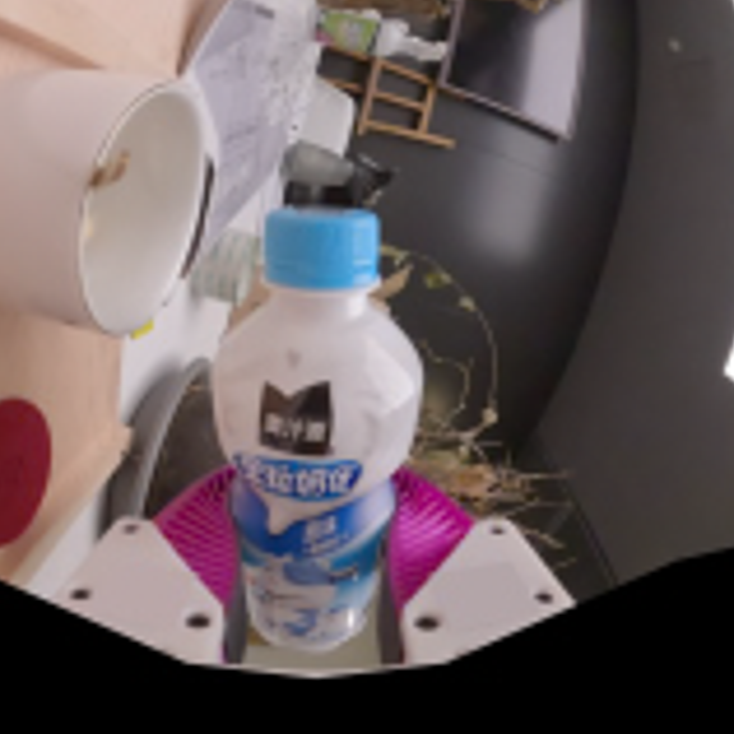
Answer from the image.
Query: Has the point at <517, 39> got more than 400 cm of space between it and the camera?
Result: no
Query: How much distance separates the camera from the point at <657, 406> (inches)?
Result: Approximately 68.2 in.
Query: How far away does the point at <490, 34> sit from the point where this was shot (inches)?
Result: It's 66.7 in away.
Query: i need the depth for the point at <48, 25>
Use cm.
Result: Maybe 6.5 cm.
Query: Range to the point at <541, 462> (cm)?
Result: I'd estimate 273.3 cm.
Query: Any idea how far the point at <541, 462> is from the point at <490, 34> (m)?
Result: I'd say 2.850 m.
